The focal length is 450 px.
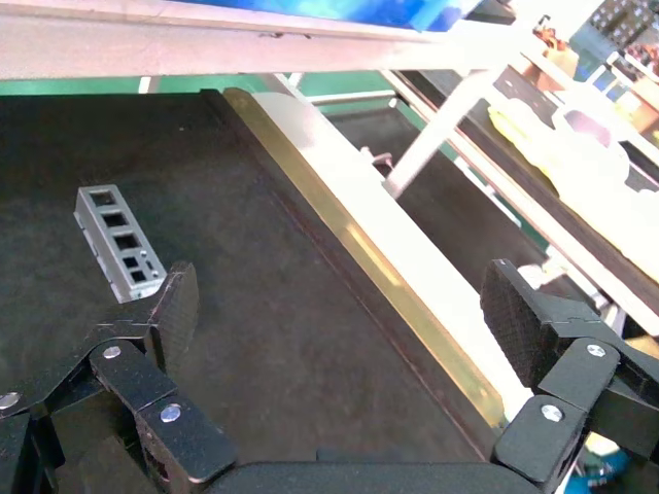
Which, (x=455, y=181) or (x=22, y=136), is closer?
(x=22, y=136)

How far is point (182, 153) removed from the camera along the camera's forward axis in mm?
411

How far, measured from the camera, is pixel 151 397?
89 millimetres

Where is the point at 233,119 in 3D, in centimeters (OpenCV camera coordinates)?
(-10.2, -13.4, 47.1)

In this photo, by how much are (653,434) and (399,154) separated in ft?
4.975

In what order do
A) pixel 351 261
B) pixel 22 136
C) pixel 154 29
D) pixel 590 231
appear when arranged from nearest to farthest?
pixel 154 29 → pixel 22 136 → pixel 351 261 → pixel 590 231

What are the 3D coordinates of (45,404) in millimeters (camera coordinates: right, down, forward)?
(-59, 33, 91)

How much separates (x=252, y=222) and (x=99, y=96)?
187mm

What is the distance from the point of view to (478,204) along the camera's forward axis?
1.612 meters

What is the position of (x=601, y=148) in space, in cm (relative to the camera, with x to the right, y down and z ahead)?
(63.1, -22.8, 106.0)

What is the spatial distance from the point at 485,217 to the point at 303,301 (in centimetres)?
133.1

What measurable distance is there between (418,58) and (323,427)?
0.324 meters

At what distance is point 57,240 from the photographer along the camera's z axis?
295 millimetres

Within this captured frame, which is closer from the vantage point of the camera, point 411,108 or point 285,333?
point 285,333

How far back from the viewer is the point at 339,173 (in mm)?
590

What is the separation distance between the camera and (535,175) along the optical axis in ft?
3.034

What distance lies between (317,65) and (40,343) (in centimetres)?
24.8

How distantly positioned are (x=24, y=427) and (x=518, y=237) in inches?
66.00

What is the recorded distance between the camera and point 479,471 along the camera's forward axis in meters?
0.070

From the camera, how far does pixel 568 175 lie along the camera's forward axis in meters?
0.884

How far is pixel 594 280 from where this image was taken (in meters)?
0.891

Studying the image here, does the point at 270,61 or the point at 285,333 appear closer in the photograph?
the point at 270,61

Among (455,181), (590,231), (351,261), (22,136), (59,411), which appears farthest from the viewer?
(455,181)
